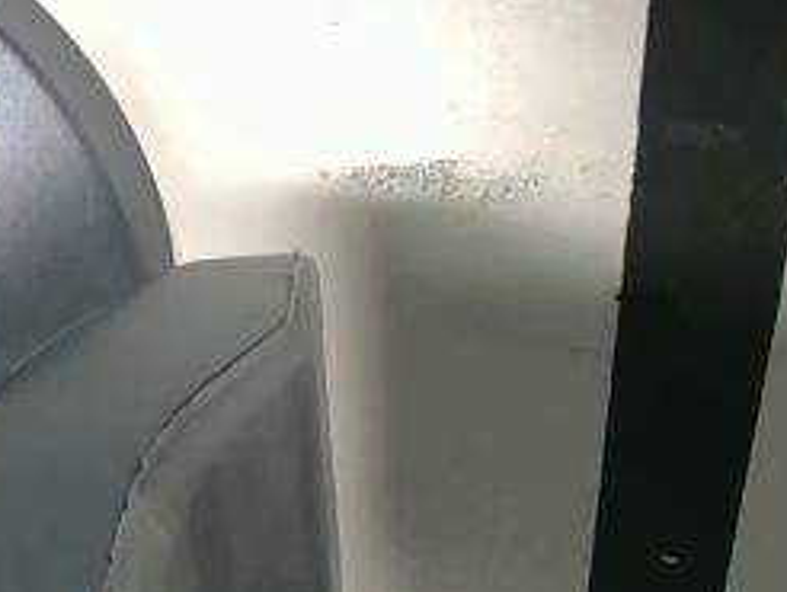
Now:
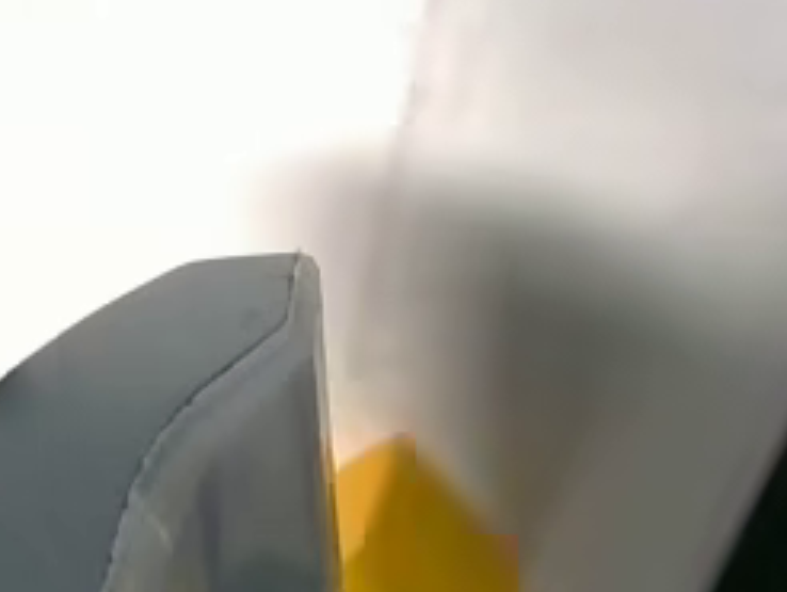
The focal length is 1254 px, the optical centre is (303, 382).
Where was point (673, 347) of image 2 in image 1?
out of view
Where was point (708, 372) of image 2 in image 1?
out of view
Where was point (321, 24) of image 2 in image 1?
out of view
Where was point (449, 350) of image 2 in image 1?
out of view
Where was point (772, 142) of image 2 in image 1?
out of view
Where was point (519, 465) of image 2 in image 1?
out of view
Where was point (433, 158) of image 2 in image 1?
out of view
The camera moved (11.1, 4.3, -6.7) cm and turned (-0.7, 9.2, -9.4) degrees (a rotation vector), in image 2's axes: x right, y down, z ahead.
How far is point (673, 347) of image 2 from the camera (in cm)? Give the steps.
Same point in image 1: out of view, so can't triangulate
Depth ~ 21.9 cm
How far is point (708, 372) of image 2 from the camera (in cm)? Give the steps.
Same point in image 1: out of view, so can't triangulate
Depth ~ 22.0 cm
